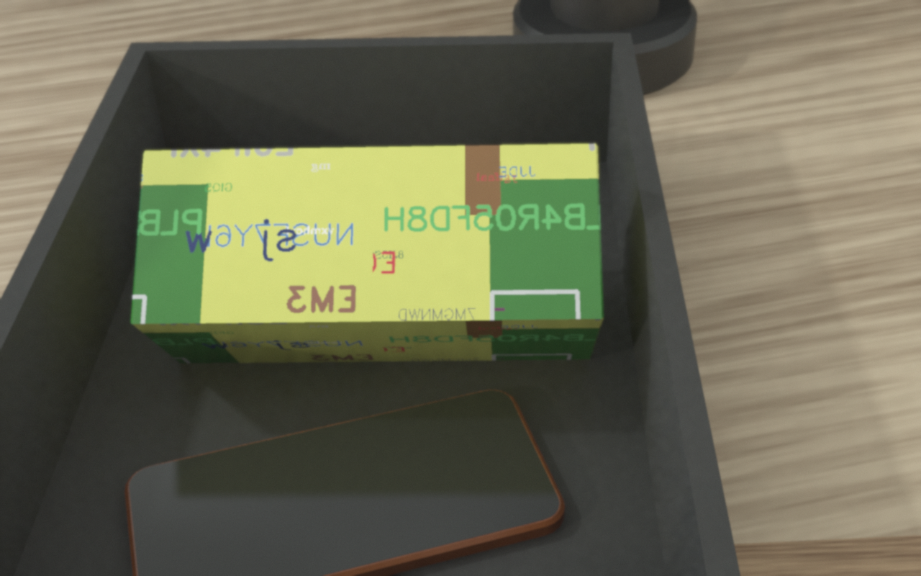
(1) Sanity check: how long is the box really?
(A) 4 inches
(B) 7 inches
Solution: (B)
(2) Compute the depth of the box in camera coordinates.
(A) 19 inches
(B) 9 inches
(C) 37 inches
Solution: (A)
